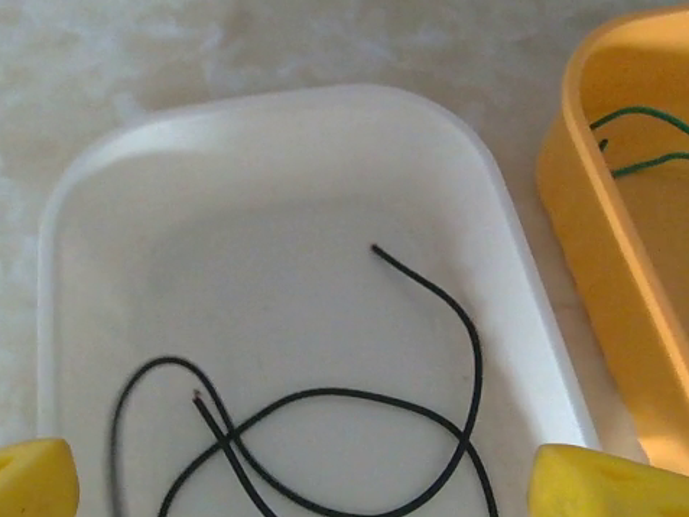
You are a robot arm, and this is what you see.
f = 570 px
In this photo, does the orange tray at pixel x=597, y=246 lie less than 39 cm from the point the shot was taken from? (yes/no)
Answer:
Yes.
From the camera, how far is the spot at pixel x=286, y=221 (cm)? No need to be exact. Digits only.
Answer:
26
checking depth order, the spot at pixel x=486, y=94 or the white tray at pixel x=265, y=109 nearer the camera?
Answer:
white tray at pixel x=265, y=109
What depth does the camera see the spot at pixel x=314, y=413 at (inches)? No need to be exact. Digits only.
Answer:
9
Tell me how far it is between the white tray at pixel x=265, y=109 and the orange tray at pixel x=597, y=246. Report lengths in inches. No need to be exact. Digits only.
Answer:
5
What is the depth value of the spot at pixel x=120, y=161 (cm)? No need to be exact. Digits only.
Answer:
21
